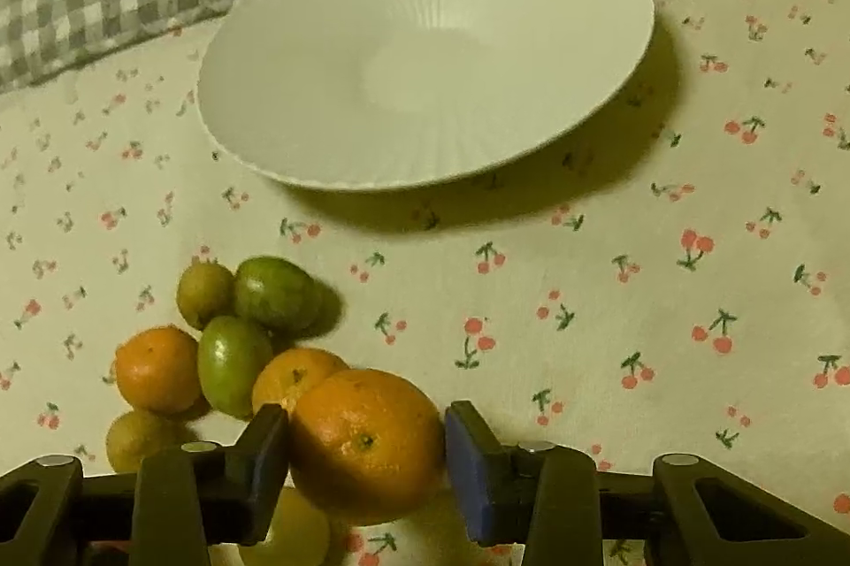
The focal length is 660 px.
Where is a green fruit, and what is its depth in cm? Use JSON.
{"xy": [235, 348], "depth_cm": 22.2}
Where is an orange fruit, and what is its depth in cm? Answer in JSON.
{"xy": [363, 436], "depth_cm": 12.5}
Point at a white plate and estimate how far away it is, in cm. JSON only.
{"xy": [432, 45], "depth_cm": 31.8}
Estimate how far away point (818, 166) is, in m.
0.21
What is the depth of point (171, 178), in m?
0.32
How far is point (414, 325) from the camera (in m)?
0.23
